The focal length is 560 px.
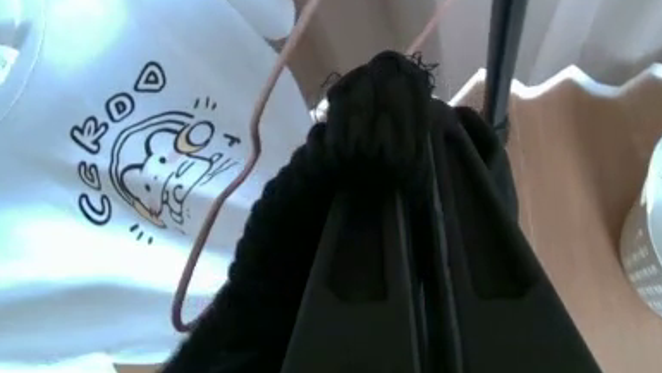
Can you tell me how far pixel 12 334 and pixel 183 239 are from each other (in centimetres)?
23.5

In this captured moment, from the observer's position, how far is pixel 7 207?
46.8cm

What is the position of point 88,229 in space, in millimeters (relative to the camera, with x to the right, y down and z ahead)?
(-233, 41, 556)

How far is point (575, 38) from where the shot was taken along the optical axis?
107.9 centimetres

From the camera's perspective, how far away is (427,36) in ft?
3.405

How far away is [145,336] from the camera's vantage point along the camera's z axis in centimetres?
67.3

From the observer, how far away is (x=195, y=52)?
558 millimetres

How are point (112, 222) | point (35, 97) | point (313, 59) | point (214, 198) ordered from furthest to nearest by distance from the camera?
point (313, 59) > point (214, 198) > point (112, 222) > point (35, 97)

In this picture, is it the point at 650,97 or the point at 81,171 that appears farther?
the point at 650,97

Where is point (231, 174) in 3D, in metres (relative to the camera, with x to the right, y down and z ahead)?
(-0.133, -0.017, 0.767)

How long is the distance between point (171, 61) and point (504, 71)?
32.3 cm

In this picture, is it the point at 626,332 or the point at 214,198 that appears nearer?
the point at 214,198

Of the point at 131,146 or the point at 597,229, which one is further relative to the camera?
the point at 597,229

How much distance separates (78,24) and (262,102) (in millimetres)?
251

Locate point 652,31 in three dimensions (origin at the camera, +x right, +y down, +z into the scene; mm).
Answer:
(643, -308, 1052)

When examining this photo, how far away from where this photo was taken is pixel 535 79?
1.253m

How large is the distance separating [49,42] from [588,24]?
3.140ft

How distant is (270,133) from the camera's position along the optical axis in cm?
76.1

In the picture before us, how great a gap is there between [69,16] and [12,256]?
8.24 inches

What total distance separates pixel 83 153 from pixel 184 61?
5.07 inches

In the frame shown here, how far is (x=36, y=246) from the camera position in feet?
1.674

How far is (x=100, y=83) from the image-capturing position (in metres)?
0.498

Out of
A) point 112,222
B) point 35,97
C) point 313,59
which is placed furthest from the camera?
point 313,59
